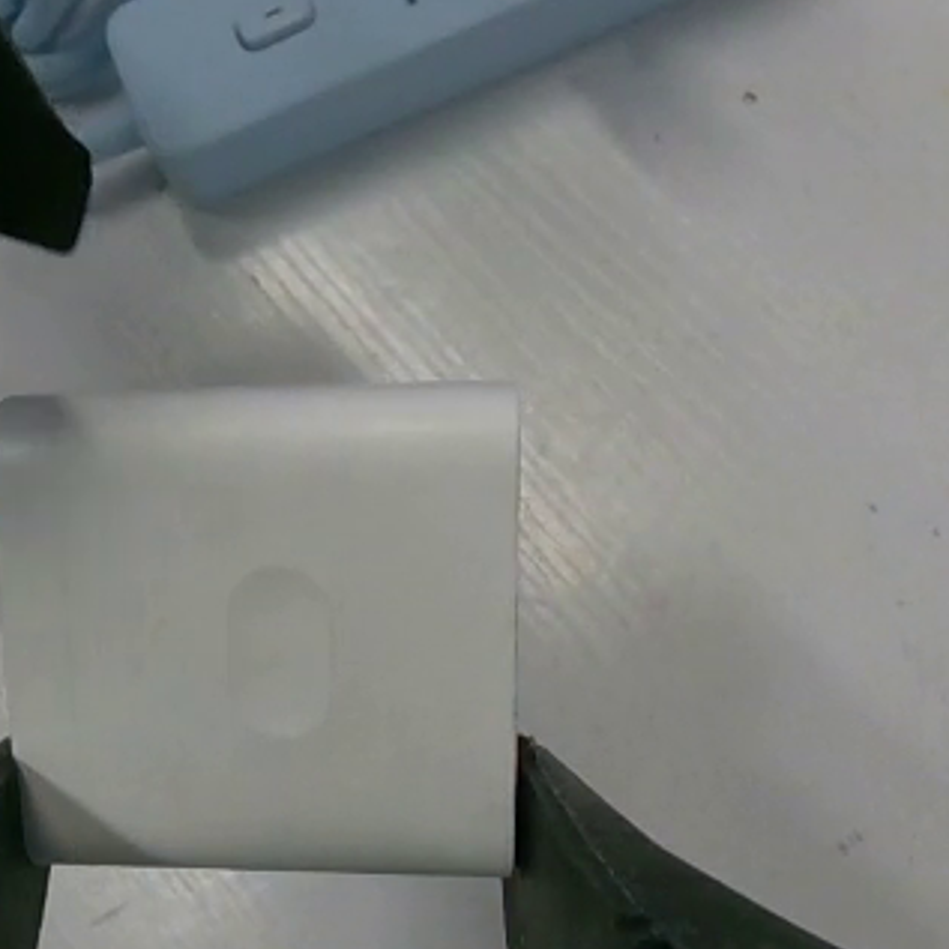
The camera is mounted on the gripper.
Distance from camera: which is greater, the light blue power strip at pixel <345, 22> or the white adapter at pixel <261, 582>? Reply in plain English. From the camera's viewpoint, the farther of the light blue power strip at pixel <345, 22> and the white adapter at pixel <261, 582> is the light blue power strip.
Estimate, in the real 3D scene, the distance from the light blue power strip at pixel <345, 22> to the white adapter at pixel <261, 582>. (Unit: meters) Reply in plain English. Measured point to point, the light blue power strip at pixel <345, 22> and the white adapter at pixel <261, 582> are 0.195 meters apart.
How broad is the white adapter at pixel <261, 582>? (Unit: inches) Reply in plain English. For the white adapter at pixel <261, 582>, the width is 2.1 inches.
